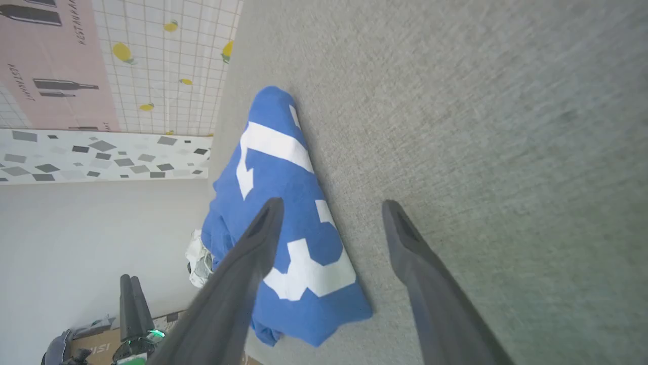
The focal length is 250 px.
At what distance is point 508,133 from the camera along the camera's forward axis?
0.07 metres

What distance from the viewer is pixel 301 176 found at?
161mm

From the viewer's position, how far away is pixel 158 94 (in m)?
0.90

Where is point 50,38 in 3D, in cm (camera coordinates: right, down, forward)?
(-75.0, -39.7, 63.5)

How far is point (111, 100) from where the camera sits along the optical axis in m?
0.82

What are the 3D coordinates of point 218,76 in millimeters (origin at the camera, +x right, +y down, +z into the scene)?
(-399, -404, 942)

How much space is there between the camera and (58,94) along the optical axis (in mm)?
761

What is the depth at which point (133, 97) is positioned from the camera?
86.1 cm

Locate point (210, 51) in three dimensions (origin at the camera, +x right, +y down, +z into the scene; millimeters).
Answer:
(-382, -446, 834)

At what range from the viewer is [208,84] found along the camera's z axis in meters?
0.97

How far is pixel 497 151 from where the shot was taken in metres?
0.07

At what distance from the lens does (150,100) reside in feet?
2.99
